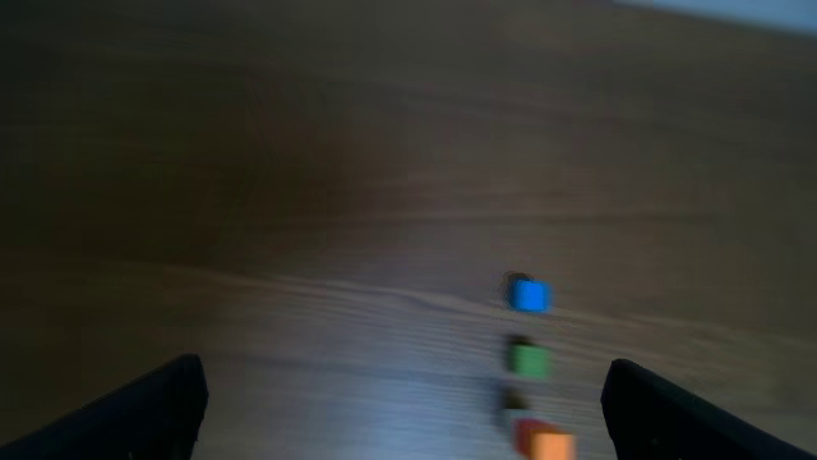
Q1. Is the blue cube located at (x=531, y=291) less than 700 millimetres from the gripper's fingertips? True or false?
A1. true

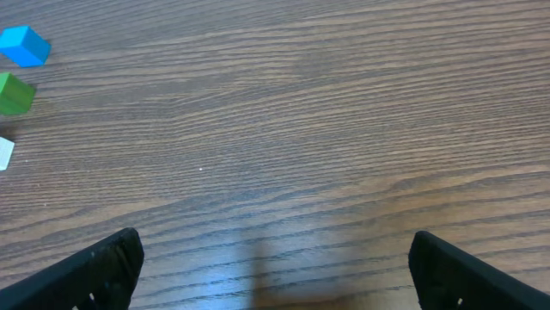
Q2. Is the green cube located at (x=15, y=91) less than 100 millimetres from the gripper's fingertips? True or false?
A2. false

